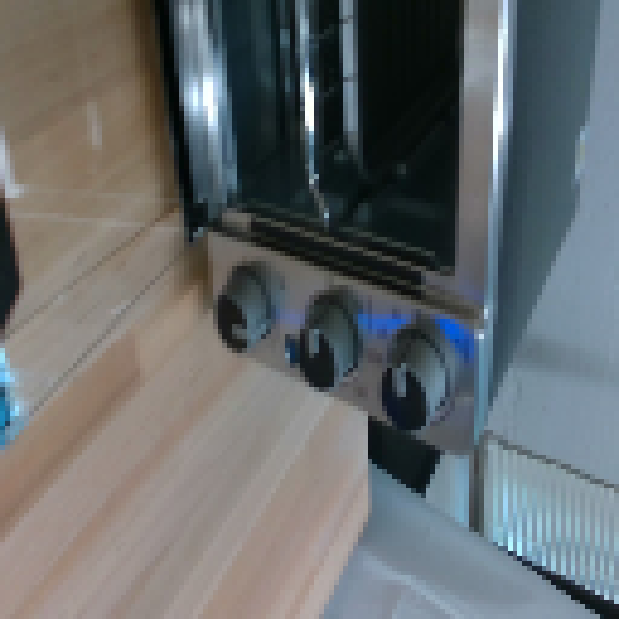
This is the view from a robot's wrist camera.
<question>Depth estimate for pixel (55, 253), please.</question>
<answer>33.6 cm</answer>
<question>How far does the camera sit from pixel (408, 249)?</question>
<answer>34.7 cm</answer>
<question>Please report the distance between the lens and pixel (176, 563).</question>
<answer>46.3 cm</answer>
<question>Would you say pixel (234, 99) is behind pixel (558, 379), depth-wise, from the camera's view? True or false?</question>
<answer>false</answer>
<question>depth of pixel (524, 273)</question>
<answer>37.7 cm</answer>
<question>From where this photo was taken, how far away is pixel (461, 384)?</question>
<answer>33.3 cm</answer>
